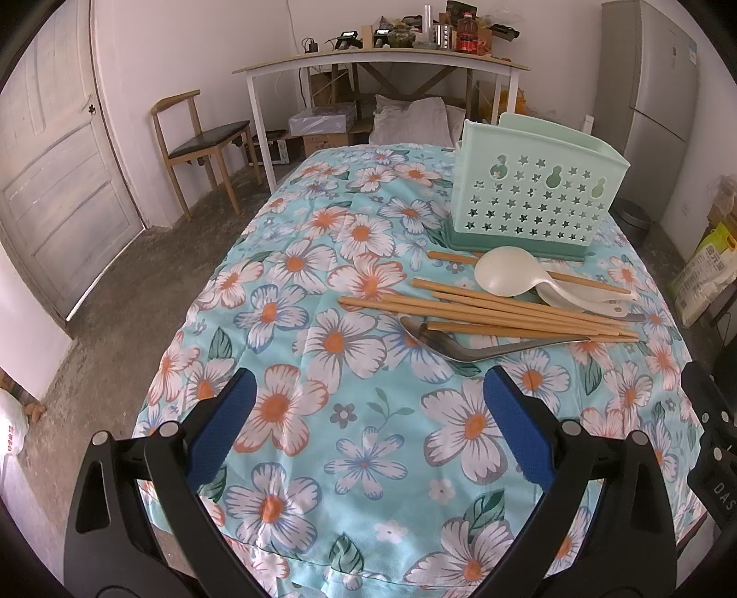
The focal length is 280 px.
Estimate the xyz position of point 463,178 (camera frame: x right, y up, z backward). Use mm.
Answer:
(84, 104, -233)

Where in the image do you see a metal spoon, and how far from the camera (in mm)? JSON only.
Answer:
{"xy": [441, 342], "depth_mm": 208}

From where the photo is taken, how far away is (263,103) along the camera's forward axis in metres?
1.667

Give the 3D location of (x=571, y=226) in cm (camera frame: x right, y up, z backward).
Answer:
(22.1, 7.3, -24.8)

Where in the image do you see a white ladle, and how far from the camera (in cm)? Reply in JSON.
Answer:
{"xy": [504, 275], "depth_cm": 22.9}

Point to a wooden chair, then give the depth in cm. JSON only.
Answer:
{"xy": [201, 137], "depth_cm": 115.2}

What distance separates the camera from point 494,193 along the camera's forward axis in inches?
9.30

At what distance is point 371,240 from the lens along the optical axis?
27.5cm

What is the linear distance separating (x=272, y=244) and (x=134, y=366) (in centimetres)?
93.0

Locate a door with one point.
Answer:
(51, 175)

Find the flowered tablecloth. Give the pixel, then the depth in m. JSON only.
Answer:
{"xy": [360, 413], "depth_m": 0.172}

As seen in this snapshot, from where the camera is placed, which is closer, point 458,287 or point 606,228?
point 458,287

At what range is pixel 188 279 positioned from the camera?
1.004m

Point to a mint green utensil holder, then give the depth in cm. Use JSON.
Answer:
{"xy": [536, 197], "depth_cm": 23.0}

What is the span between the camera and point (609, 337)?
0.199 meters

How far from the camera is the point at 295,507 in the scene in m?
0.132

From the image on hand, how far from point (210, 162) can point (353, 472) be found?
6.264 ft

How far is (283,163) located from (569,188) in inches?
72.81

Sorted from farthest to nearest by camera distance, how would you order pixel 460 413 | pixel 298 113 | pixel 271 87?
1. pixel 271 87
2. pixel 298 113
3. pixel 460 413

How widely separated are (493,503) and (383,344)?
140 millimetres

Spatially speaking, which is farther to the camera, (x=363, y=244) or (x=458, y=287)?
(x=363, y=244)

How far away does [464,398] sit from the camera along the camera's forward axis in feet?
0.579

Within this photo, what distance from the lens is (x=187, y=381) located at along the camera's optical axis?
0.184 m
